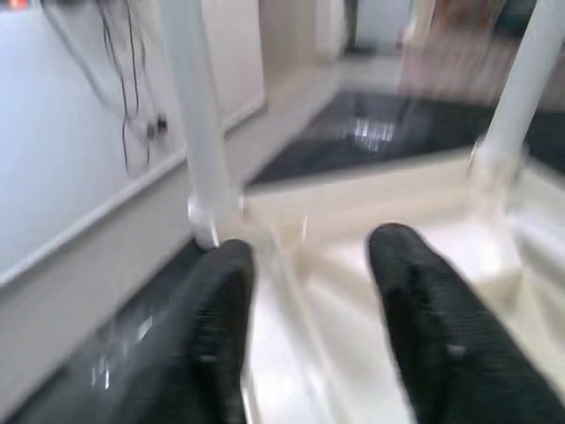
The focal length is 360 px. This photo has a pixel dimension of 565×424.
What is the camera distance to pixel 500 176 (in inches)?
14.15

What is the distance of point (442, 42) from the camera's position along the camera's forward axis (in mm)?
1031

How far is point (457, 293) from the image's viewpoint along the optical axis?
0.220 feet

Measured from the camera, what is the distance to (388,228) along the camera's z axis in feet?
0.323

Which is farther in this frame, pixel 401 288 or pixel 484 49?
pixel 484 49

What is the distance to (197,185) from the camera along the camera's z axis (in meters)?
0.342

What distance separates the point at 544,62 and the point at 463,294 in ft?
1.078

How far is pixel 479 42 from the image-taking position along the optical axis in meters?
0.987

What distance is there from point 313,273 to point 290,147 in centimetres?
24.9

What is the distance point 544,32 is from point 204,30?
0.276 metres

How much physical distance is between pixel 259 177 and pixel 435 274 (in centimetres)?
35.9

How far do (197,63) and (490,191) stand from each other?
302 millimetres

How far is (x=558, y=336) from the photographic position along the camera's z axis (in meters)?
0.224

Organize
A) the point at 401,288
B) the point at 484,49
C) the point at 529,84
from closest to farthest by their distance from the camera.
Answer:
the point at 401,288 < the point at 529,84 < the point at 484,49

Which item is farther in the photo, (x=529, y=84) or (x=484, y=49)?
(x=484, y=49)

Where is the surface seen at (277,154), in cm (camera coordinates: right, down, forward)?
(-0.7, -6.9, 47.8)

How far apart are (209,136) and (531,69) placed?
0.286 meters

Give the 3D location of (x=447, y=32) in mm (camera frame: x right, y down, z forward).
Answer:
(468, -492, 1010)

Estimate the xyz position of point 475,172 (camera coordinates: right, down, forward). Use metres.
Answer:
(0.202, -0.034, 0.373)

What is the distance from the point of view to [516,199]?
33.9 centimetres

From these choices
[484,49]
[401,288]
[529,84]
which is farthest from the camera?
[484,49]

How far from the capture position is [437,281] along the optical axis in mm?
70
